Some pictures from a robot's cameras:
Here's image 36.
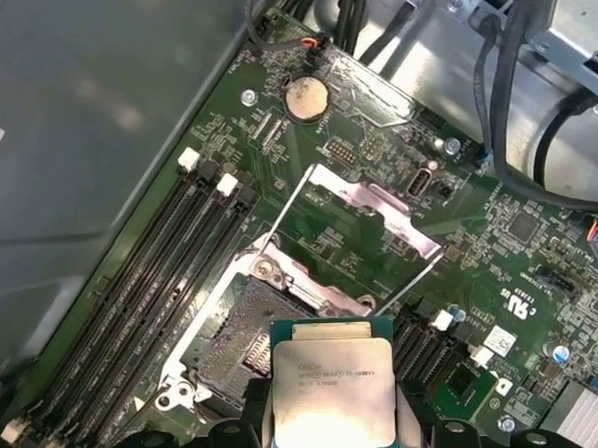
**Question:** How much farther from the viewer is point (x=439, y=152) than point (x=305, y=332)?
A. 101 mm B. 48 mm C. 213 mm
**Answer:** B.

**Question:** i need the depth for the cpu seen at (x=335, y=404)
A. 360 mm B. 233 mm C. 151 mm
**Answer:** C.

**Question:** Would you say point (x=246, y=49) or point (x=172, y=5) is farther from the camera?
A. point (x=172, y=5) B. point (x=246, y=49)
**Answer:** B.

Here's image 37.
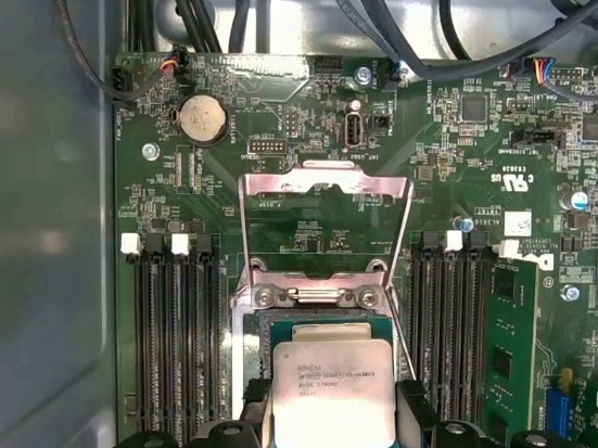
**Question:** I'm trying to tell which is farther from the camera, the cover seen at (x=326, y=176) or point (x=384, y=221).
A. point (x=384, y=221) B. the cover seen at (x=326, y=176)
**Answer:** A.

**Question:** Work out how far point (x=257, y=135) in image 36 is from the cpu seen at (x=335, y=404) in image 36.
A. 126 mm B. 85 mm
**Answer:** A.

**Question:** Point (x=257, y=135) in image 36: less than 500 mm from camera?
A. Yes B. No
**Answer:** A.

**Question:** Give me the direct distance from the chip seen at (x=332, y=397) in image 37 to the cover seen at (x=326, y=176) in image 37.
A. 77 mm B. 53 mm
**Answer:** A.

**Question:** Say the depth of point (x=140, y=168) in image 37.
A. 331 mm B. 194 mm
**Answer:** B.

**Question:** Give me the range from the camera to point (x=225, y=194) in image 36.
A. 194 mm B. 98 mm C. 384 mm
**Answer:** A.

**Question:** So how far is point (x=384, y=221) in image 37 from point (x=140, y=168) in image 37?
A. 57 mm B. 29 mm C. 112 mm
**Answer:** C.

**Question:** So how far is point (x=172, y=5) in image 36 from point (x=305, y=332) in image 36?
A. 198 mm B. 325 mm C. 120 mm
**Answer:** C.

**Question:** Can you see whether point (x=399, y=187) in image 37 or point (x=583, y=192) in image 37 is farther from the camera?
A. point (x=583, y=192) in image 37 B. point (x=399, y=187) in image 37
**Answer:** A.

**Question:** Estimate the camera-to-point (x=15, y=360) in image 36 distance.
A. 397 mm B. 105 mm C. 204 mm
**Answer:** C.

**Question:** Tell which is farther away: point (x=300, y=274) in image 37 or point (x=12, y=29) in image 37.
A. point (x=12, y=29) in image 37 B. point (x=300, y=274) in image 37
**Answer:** B.

